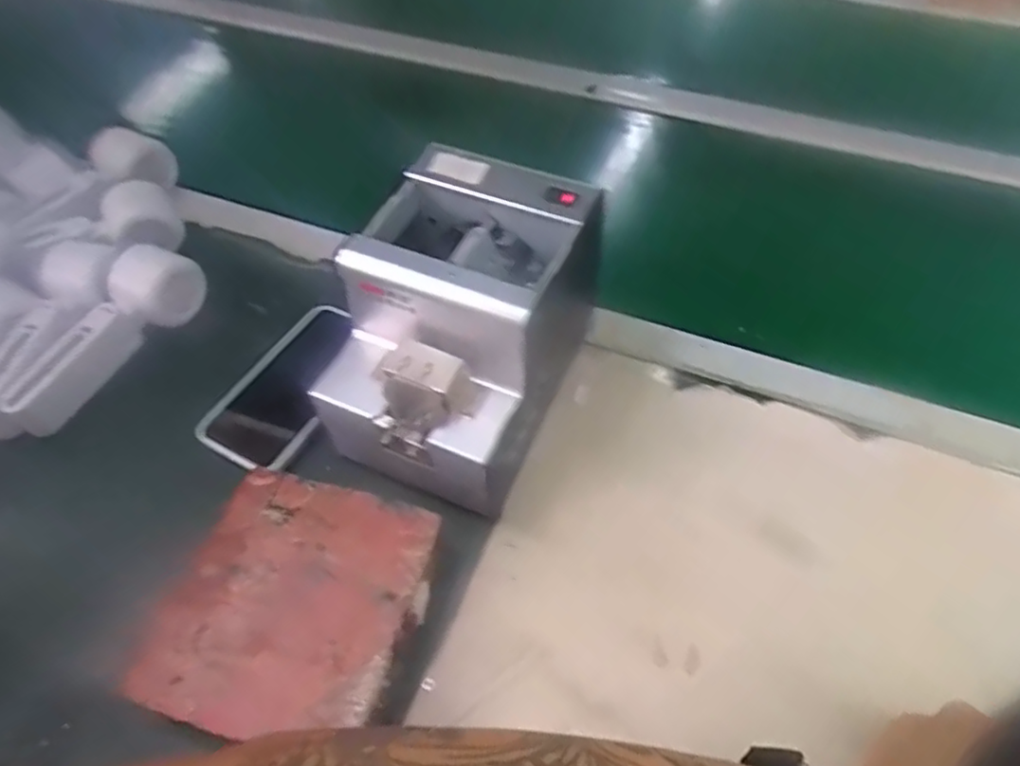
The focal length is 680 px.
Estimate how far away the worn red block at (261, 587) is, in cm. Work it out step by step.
Edges: (348, 488), (232, 740)
Real span ≈ 16.4 cm
Span in pixels = √((348 − 232)² + (740 − 488)²) = 277 px
Depth = focal length × real span ÷ span in pixels = 680 × 16.4 ÷ 277 = 40.3 cm
